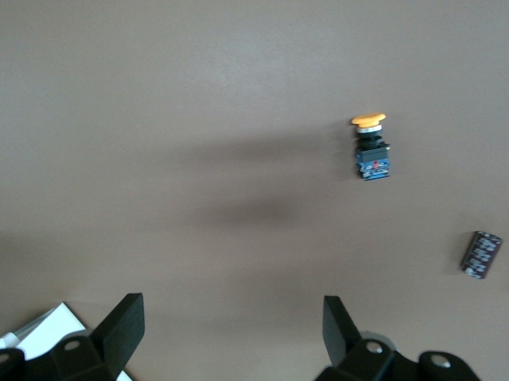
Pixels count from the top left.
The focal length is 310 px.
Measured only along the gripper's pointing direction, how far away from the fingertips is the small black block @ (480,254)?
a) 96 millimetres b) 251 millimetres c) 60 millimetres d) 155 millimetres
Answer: b) 251 millimetres
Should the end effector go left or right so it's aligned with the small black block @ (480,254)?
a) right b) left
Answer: a) right
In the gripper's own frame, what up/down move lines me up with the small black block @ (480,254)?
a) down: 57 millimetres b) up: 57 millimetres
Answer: a) down: 57 millimetres
